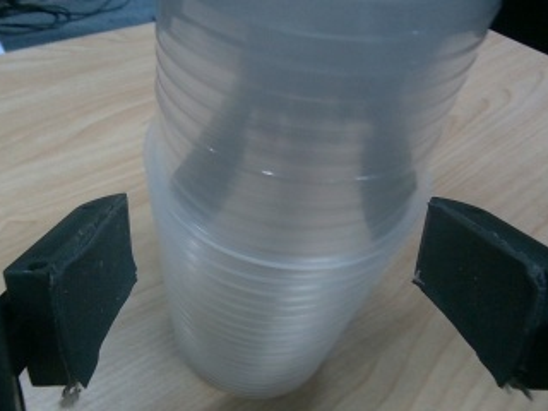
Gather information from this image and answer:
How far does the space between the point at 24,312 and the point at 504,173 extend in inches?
11.16

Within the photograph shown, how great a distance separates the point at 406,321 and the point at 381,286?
0.063 ft

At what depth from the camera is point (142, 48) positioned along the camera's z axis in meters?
0.318

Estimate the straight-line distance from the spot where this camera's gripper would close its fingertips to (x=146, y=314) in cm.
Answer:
8.4

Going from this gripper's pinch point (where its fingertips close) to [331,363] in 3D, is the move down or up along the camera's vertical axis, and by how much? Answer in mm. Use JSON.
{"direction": "down", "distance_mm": 60}

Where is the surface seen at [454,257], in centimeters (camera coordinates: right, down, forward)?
(4.2, 1.2, 9.1)

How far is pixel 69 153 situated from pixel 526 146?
1.045 feet

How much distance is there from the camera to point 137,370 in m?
0.145

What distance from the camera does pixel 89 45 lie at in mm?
312

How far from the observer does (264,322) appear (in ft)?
0.328

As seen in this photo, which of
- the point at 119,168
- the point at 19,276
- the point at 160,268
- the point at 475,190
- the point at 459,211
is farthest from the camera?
the point at 475,190

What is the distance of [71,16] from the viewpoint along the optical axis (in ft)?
5.258

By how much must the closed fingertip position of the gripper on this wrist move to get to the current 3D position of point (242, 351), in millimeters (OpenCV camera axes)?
(-9, 38, 0)

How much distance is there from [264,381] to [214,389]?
27 millimetres

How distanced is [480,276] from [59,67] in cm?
32.0

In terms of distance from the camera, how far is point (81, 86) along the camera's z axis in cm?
27.0

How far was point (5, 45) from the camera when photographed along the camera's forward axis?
138.2 centimetres

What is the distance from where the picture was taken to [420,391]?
158mm

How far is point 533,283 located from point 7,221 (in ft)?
0.713

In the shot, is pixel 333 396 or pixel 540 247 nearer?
pixel 540 247

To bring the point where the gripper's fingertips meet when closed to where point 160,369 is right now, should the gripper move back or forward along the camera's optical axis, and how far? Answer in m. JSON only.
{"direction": "forward", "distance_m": 0.033}

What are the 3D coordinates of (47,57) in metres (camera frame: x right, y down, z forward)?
(-0.188, -0.123, 0.290)

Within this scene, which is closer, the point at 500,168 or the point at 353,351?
the point at 353,351

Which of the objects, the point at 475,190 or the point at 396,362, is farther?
the point at 475,190

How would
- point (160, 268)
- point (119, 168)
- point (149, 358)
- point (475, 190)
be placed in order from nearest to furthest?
point (149, 358), point (160, 268), point (119, 168), point (475, 190)

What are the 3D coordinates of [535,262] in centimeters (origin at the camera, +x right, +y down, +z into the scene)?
(4.8, 1.1, 7.3)

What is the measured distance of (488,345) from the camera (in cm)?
8.2
